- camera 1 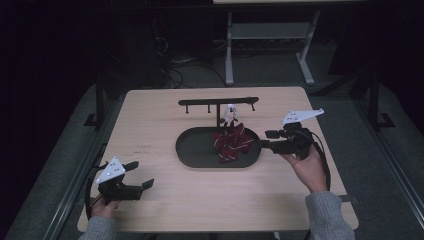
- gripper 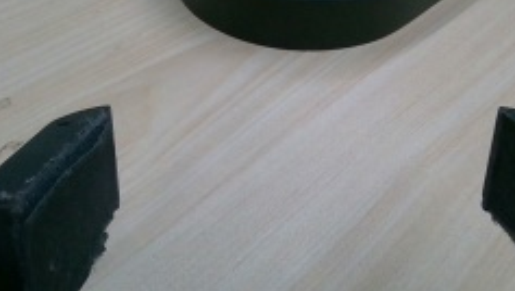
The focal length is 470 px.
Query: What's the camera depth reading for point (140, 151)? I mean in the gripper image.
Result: 0.194 meters
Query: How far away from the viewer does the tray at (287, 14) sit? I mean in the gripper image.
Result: 0.215 meters
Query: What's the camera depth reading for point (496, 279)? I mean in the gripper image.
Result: 0.161 meters
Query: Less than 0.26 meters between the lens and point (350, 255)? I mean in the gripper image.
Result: Yes
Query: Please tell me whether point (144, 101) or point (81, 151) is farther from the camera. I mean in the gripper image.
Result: Point (144, 101)
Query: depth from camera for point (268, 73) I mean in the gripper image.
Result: 0.220 meters
